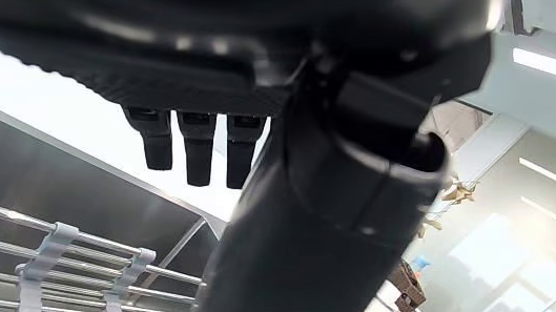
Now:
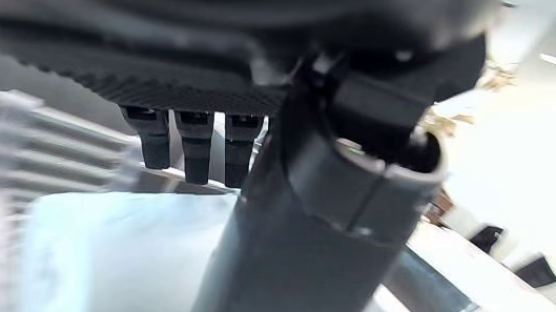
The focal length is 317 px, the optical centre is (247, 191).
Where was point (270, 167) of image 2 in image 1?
on the gripper
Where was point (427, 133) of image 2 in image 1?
on the gripper
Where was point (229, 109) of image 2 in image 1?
on the gripper
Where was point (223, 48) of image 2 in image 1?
on the gripper
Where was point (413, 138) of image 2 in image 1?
on the gripper
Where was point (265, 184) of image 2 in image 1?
on the gripper
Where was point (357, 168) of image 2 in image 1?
on the gripper
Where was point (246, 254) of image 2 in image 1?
on the gripper
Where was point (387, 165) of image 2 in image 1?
on the gripper
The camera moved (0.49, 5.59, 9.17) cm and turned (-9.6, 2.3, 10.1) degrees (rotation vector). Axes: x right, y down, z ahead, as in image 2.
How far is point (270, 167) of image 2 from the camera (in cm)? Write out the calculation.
Same point in image 1: it moves with the camera, so can't triangulate
Depth by eye ≈ 6.1 cm
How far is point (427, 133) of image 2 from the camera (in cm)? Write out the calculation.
Same point in image 1: it moves with the camera, so can't triangulate
Depth by eye ≈ 5.9 cm
